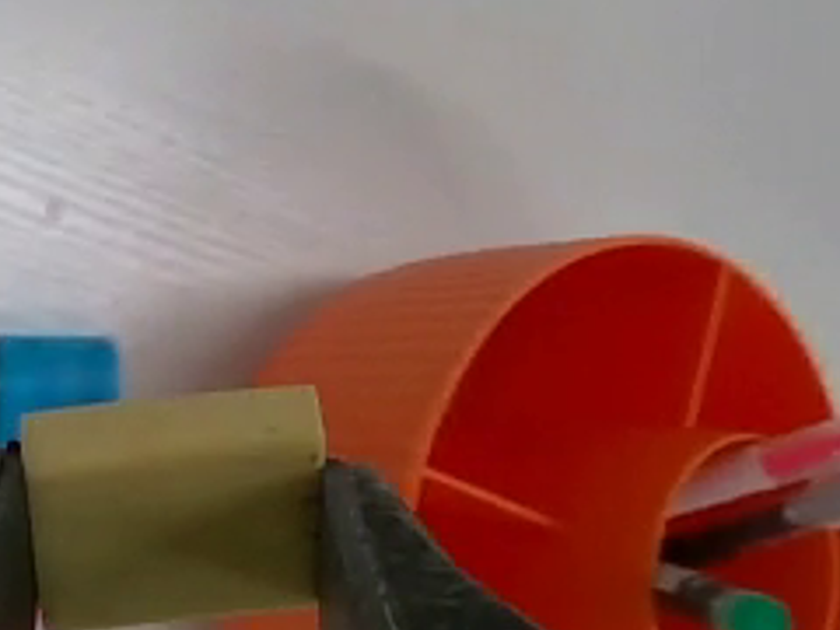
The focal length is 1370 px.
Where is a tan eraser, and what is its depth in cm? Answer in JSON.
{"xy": [169, 498], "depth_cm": 14.1}
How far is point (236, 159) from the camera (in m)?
0.357
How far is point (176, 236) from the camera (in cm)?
34.7
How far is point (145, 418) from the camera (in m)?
0.143
